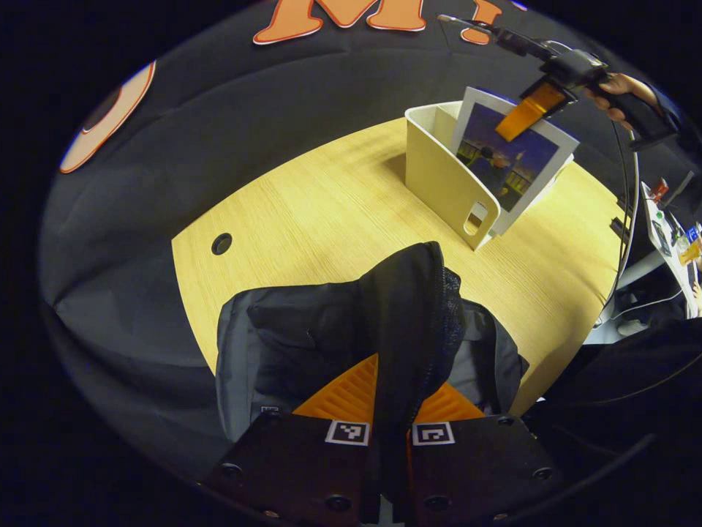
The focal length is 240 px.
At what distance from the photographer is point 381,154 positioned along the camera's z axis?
51.9cm

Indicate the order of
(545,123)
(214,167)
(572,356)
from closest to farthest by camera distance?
(545,123) → (572,356) → (214,167)

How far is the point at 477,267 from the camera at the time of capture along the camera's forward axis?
0.366m

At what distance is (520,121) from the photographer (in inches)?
7.29

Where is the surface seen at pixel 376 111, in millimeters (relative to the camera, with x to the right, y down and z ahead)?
(49, -465, 506)

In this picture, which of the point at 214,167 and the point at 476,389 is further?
the point at 214,167

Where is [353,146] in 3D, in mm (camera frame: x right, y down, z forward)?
(-4, -344, 542)

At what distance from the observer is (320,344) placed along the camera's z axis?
290mm

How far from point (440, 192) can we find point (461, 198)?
1.97 inches

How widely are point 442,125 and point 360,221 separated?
10.43 inches

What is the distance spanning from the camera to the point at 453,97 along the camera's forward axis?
549 mm

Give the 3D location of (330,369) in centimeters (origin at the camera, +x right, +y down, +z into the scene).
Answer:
(-3.0, 15.3, 27.4)

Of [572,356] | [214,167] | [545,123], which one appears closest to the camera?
[545,123]

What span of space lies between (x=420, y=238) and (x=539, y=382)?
382 mm

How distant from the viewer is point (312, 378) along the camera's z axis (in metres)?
0.268

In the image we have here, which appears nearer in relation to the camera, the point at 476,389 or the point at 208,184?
the point at 476,389

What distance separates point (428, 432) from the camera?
5.9 centimetres

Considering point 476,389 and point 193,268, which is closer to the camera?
point 476,389

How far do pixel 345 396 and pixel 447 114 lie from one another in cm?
45.9

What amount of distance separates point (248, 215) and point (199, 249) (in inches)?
5.87

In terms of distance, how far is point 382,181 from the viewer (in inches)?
18.79

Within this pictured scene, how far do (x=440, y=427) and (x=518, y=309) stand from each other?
1.209ft

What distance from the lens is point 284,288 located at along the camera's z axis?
34.4cm
